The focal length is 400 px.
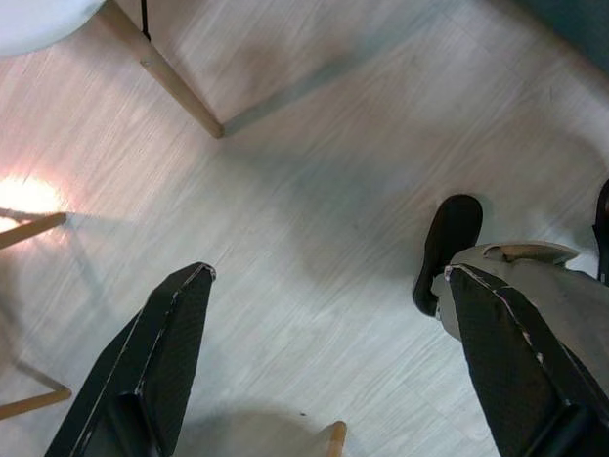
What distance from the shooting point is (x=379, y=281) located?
60.9 centimetres

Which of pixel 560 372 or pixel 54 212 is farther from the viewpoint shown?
pixel 54 212

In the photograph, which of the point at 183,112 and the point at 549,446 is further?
the point at 183,112

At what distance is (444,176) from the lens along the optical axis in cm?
57.1

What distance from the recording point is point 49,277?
0.68 metres

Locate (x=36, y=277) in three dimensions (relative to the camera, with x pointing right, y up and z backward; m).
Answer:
(-0.465, -0.085, -0.687)

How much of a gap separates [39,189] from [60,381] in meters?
0.35

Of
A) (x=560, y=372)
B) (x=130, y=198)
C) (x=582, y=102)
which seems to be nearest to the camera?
(x=560, y=372)

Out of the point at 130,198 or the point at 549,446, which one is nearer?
the point at 549,446

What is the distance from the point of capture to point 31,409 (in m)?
0.68

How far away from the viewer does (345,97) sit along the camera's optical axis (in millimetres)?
565

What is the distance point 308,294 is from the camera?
0.63 meters

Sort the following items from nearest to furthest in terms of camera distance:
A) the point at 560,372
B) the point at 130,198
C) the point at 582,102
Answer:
the point at 560,372, the point at 582,102, the point at 130,198

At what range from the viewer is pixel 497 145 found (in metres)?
0.55

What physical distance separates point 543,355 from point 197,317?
75 mm

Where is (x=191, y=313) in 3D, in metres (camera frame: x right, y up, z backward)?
(-0.026, -0.020, -0.092)

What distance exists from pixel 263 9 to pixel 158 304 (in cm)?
57.6

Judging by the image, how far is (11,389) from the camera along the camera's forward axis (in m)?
0.73

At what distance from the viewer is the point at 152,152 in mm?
616

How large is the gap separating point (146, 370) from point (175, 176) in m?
0.58

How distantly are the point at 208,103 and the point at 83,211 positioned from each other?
0.28 m

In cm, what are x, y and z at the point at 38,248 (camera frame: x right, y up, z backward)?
(-45.4, -3.3, -67.6)

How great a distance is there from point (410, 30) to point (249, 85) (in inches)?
9.29
